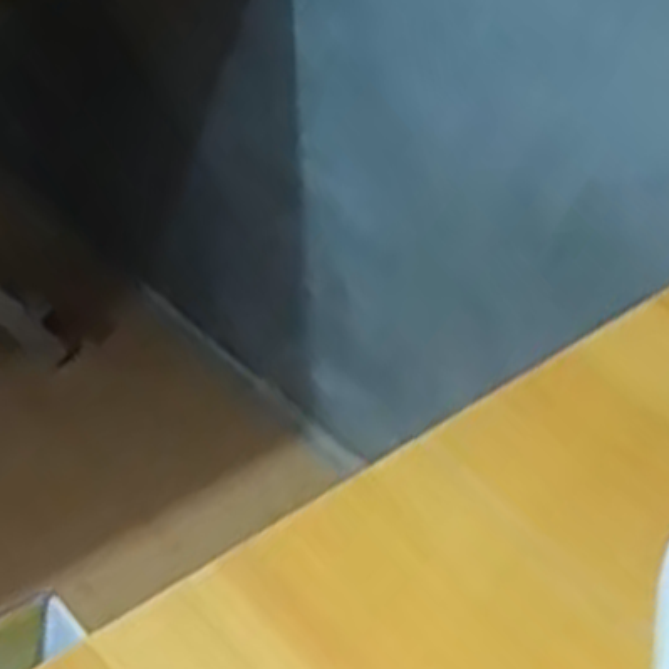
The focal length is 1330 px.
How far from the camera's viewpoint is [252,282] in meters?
1.223

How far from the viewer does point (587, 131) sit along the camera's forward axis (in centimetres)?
79.9

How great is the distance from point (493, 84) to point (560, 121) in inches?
2.18

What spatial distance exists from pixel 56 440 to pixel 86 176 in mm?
487

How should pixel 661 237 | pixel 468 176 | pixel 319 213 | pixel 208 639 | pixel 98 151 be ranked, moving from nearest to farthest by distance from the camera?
pixel 208 639 < pixel 661 237 < pixel 468 176 < pixel 319 213 < pixel 98 151

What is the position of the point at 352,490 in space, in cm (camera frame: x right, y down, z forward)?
(0.6, 5.5, 46.9)

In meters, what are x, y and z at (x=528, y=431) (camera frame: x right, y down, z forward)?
(0.070, 0.035, 0.490)

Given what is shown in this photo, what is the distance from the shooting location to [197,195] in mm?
1180

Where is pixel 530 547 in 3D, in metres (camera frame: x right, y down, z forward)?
(0.066, 0.072, 0.460)

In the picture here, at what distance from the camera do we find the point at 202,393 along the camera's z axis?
1348mm

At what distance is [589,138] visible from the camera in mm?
799

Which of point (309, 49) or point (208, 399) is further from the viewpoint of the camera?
point (208, 399)

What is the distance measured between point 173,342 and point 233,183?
235 millimetres

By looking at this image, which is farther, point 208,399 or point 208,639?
point 208,399

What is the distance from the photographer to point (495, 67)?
2.746 feet

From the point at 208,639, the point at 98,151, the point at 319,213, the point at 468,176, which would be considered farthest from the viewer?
the point at 98,151

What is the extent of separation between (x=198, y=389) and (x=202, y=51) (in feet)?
1.149

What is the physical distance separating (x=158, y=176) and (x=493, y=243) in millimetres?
775

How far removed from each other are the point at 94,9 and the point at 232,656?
95.2 cm

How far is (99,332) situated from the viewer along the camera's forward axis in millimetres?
1288

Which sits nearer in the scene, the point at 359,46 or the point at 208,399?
the point at 359,46

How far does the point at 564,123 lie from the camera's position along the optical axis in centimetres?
81.3

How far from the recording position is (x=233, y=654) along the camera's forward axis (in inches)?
16.28
